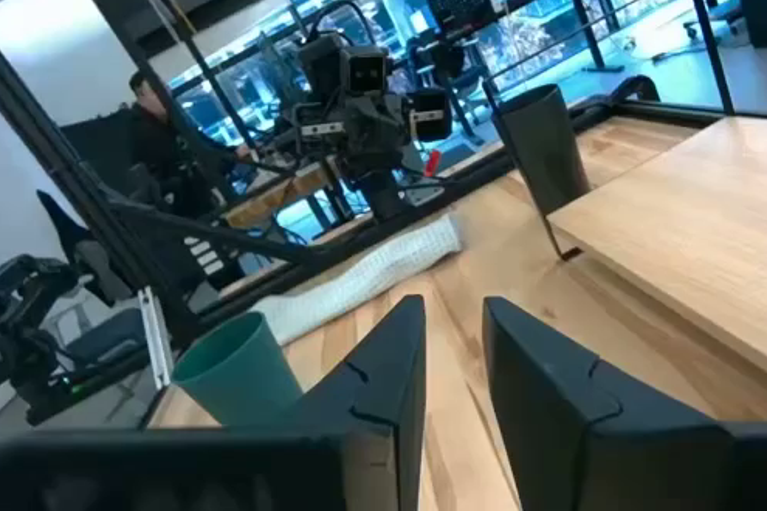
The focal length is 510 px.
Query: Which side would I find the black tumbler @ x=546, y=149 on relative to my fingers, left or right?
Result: right
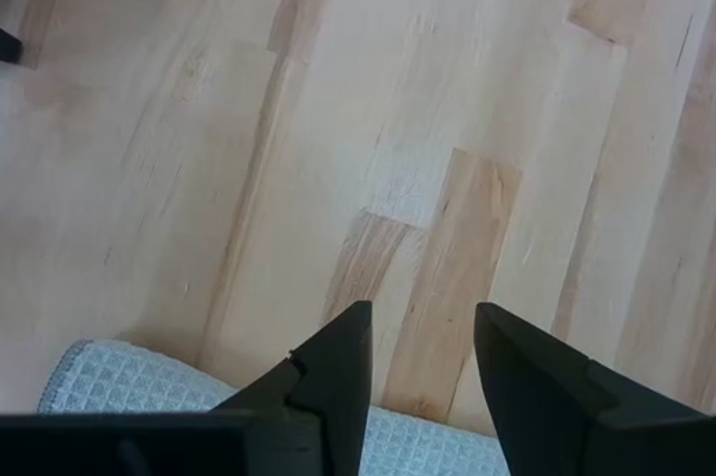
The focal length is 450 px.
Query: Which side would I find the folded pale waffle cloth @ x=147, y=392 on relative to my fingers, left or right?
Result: left
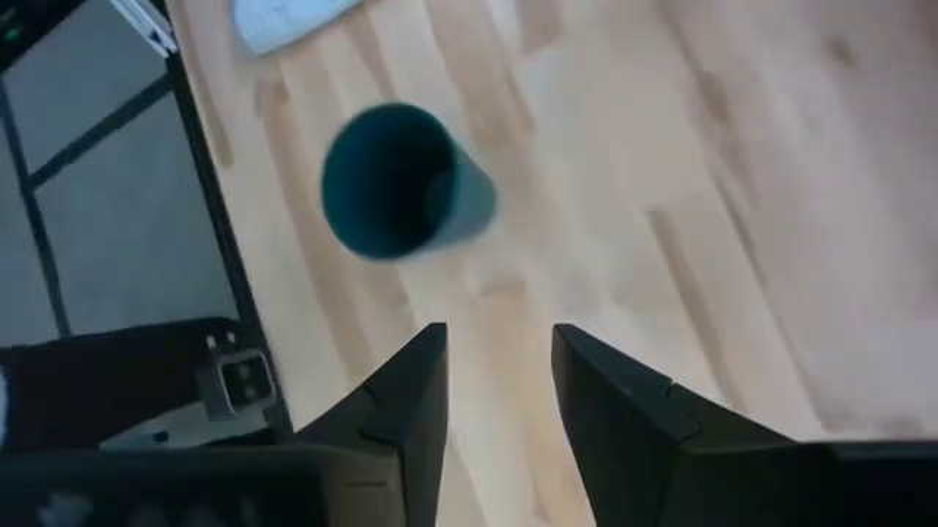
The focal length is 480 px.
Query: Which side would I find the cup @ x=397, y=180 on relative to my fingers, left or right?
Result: left
